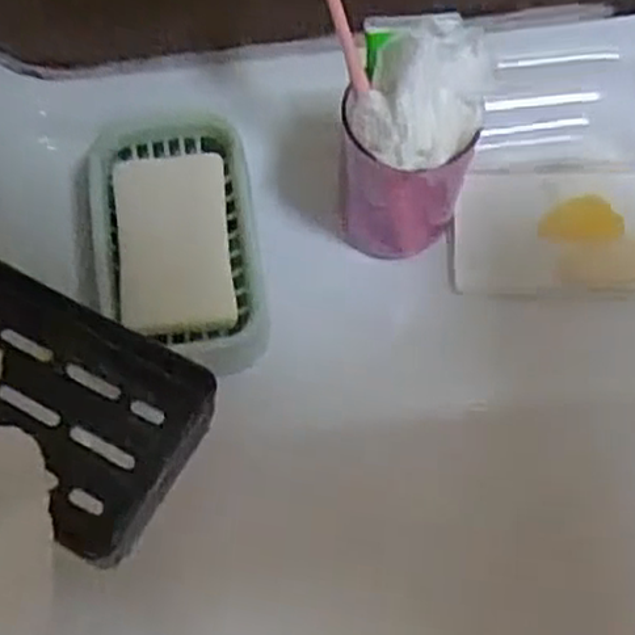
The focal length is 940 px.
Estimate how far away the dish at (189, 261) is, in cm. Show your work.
Opposite edges: (179, 117), (216, 376)
Physical size ≈ 13.9 cm
Size in pixels = √((216 - 179)² + (376 - 117)²) = 262 px
Distance = focal length × physical size / size in pixels = 940 × 13.9 / 262 = 49.9 cm
